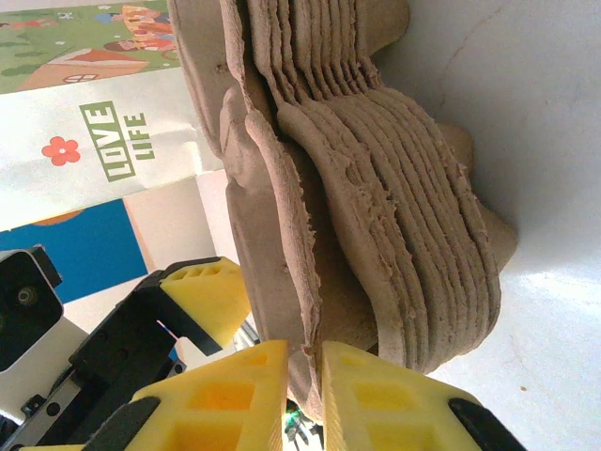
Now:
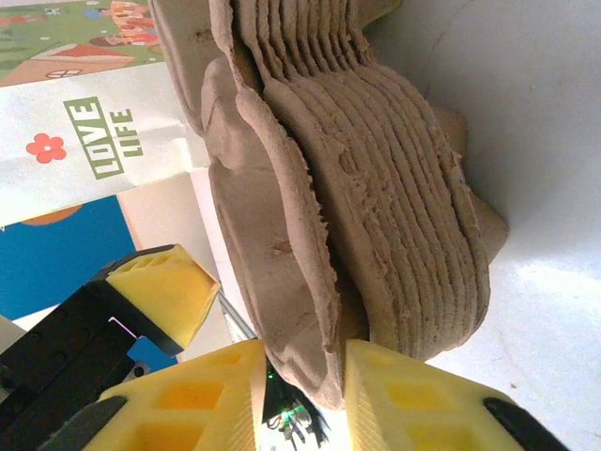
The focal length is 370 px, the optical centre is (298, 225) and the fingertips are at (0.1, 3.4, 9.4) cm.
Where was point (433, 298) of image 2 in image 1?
[446, 299]
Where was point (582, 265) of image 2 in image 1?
[594, 272]
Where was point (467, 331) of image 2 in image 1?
[480, 332]
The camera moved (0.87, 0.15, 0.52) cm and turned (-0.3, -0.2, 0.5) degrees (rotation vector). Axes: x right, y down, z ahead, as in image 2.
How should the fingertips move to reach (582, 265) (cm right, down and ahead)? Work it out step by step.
Match in image 1: (594, 272)
Lens distortion: small
Without the rotation = (594, 272) rotated by (0.3, 0.2, -0.5) degrees = (596, 268)
Shift in x = 596 - 582 = 14 px
Pixels from centre = 596 - 298 = 298 px
Depth = (focal length * move right - pixels from centre * move ahead) / shift = (370 * 0.87 - 298 * 0.52) / 14 = (321.9 - 154.96) / 14 = 166.94 / 14 = 11.9 cm
Right of the camera ~ 9.3 cm
Down from the camera ~ 1.3 cm
Offset = (right, down, depth) - fingertips = (9.3, 1.3, 11.9) - (0.1, 3.4, 9.4) = (9.2, -2.1, 2.5) cm
Would closing now pinch that exact spot? no
